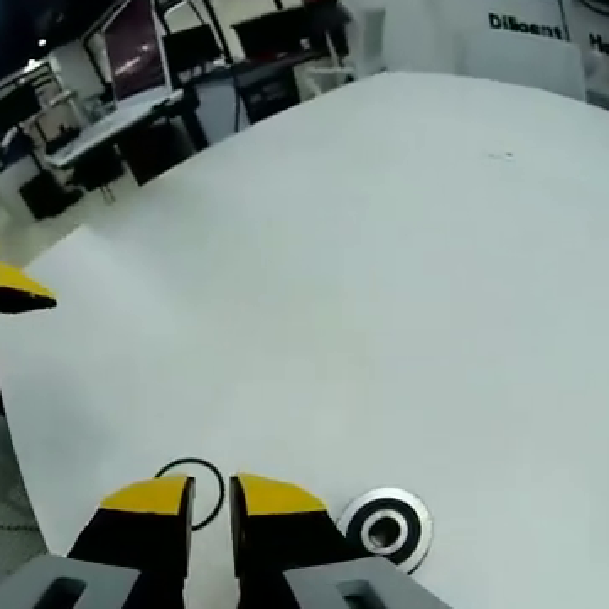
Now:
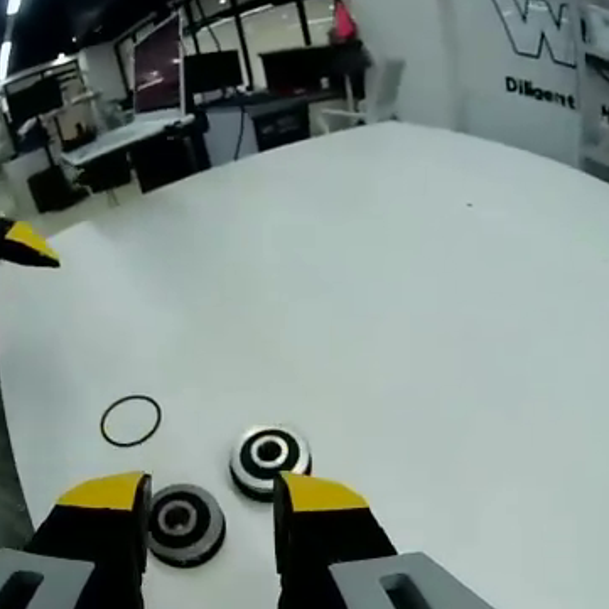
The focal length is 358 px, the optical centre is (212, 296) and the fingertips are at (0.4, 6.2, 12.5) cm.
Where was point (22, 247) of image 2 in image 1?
[7, 291]
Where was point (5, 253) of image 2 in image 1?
out of view
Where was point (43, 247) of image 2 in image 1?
[32, 285]
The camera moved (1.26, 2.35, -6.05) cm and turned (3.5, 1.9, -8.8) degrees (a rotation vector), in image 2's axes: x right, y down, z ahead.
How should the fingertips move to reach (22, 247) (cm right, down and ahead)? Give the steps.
Same point in image 1: (7, 291)
Lens distortion: significant, but it mostly cancels in the depth
Without the rotation = (7, 291) rotated by (-3.5, -1.9, 8.8) degrees = (-7, 280)
Parallax in y = 280 - 247 = 33 px
Pixels from centre = 280 - 296 = -16 px
Depth = (focal length × move down - pixels from centre × move ahead) / parallax = (358 × 2.35 - (-16) × (-6.05)) / 33 = (841.3 - 96.8) / 33 = 744.5 / 33 = 22.6 cm
Right of the camera ≈ -13.4 cm
Down from the camera ≈ -3.5 cm
Offset = (right, down, depth) - fingertips = (-13.4, -3.5, 22.6) - (0.4, 6.2, 12.5) = (-13.8, -9.7, 10.1) cm
Between the fingers? no
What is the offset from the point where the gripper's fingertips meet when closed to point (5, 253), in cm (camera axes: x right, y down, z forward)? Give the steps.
Same point in image 1: out of view, so can't triangulate
Depth ≈ 23.0 cm
Right of the camera ≈ -15.1 cm
Down from the camera ≈ -3.1 cm
Offset = (right, down, depth) - fingertips = (-15.1, -3.1, 23.0) - (0.4, 6.2, 12.5) = (-15.5, -9.3, 10.5) cm
Between the fingers? no
